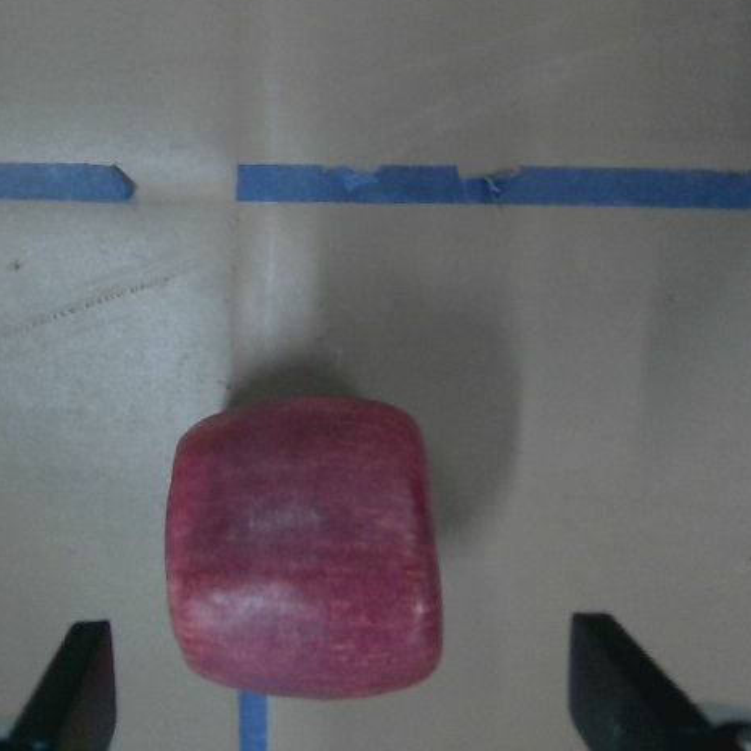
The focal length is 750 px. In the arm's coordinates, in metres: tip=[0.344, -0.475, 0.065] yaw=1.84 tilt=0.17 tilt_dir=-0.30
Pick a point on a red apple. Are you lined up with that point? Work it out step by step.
Red apple: pixel (304, 572)
Spot straight below the gripper: (336, 626)
Offset right in the image: about -0.006 m
Offset up in the image: about 0.011 m
Image right, in the arm's axes = (cos(yaw), sin(yaw)) = (cos(1.84), sin(1.84)) = (-0.266, 0.964)
Image up, in the arm's axes = (-sin(yaw), cos(yaw)) = (-0.964, -0.266)
Move = offset right * image right + offset up * image up = -0.006 * (-0.266, 0.964) + 0.011 * (-0.964, -0.266) = (-0.009, -0.009) m
Goal = tip + move = (0.344, -0.475) + (-0.009, -0.009) = (0.335, -0.484) m
Length of the move = sqrt((-0.009)^2 + (-0.009)^2) = 0.013 m
Lined up (within 0.02 m)? 0.013 < 0.02, so yes
